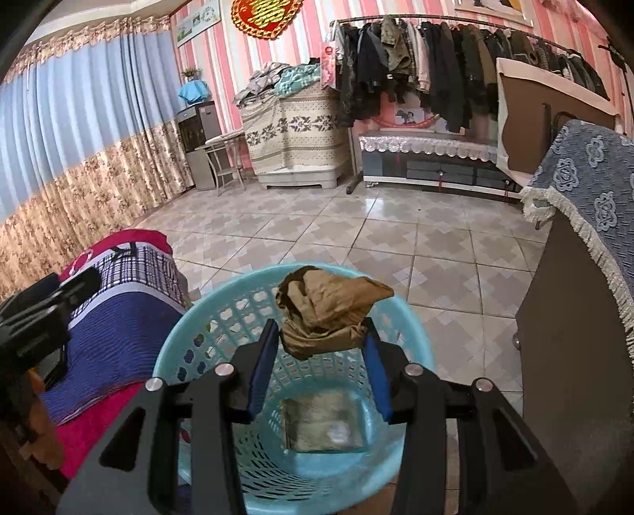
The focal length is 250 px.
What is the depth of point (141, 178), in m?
2.065
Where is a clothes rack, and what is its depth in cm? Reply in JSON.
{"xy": [436, 71], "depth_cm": 99.4}
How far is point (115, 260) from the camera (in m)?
0.343
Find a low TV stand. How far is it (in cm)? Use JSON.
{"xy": [428, 159], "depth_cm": 147.2}
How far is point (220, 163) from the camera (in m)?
2.403
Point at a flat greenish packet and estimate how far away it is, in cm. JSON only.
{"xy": [325, 428], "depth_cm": 29.7}
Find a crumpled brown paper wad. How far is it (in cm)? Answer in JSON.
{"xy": [329, 309], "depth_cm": 10.5}
